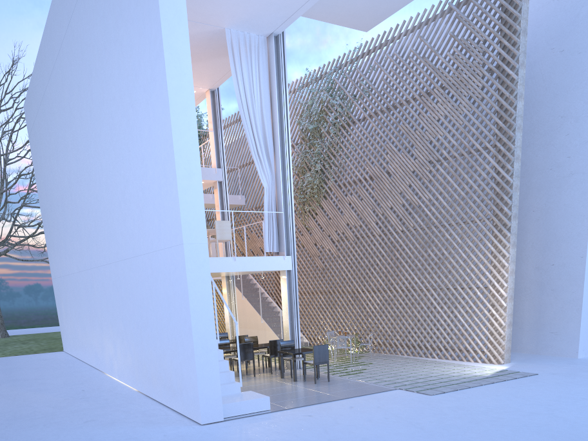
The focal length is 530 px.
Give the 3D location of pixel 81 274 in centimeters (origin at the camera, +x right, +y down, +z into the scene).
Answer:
(-302, 75, 786)

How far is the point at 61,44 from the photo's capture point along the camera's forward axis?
7341 mm

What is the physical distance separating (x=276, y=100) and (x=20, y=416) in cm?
440

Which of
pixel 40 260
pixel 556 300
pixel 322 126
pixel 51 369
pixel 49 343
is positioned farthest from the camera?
pixel 40 260

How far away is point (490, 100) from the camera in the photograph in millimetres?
6742

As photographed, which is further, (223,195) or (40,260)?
(40,260)

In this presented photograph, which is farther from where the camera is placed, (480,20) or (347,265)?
(347,265)

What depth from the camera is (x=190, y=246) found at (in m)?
4.16

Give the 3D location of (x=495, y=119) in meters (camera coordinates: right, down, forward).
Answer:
(2.23, -1.03, 6.66)

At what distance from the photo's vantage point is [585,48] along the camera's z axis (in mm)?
6989

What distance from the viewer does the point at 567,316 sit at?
6.63 m

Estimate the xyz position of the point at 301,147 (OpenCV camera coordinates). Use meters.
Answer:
(0.12, -1.06, 9.50)

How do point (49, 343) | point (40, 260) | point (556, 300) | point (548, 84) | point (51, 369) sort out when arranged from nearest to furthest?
1. point (556, 300)
2. point (548, 84)
3. point (51, 369)
4. point (49, 343)
5. point (40, 260)

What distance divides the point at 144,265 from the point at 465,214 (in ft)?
12.9

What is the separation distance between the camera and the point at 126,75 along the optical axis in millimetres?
5102

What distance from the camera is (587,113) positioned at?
6844mm

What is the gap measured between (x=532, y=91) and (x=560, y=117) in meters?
0.56

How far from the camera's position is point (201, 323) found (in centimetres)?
411

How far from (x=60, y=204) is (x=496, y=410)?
7.14 meters

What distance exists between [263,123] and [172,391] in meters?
3.52

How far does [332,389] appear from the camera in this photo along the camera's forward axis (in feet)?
16.9

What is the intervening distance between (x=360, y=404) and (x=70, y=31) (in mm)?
5081

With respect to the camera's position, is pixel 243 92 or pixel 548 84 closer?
pixel 243 92
